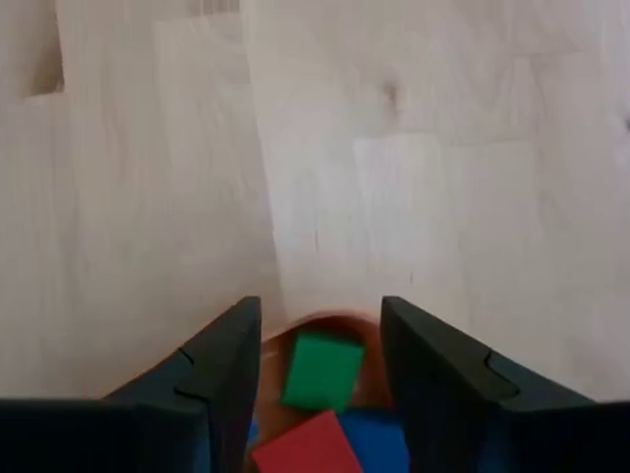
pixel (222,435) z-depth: 6.7 centimetres
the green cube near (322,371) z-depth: 18.7 centimetres
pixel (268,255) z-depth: 21.0 centimetres
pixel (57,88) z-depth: 20.4 centimetres
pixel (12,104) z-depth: 20.0 centimetres
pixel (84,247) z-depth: 19.9 centimetres
